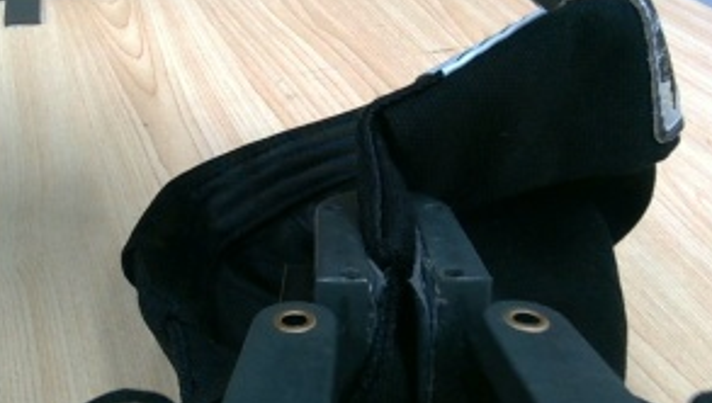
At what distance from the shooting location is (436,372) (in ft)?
0.272

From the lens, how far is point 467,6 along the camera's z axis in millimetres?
408

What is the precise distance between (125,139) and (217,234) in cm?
12.2

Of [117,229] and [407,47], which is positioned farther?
[407,47]

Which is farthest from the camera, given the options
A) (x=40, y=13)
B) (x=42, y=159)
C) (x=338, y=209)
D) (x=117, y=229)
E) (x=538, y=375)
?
(x=40, y=13)

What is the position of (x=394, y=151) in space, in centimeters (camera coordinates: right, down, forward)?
(0.9, -1.2, 13.1)

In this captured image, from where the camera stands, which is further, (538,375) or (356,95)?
(356,95)

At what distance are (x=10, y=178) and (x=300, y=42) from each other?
187 mm

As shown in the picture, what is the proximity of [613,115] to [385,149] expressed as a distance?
2.13 inches

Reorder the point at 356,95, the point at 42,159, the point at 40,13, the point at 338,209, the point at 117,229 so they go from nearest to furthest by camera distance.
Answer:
1. the point at 338,209
2. the point at 117,229
3. the point at 42,159
4. the point at 356,95
5. the point at 40,13

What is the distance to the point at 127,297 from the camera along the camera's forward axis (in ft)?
0.628

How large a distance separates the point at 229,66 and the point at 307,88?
0.050 m

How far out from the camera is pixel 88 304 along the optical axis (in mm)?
187

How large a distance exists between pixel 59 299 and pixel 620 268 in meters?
0.228

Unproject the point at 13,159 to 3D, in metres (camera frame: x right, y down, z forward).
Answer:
(-0.158, -0.020, 0.235)

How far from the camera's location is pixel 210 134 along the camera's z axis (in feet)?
0.868

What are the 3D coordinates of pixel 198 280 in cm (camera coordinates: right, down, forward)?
(-4.9, 2.4, 16.1)

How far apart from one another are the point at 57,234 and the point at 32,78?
0.121 metres

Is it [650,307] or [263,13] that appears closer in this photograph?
[650,307]

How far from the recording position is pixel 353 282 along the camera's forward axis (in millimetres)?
82

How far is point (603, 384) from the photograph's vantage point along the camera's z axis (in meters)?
0.062

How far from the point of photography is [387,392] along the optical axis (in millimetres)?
81

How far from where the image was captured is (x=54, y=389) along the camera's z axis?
0.537 feet
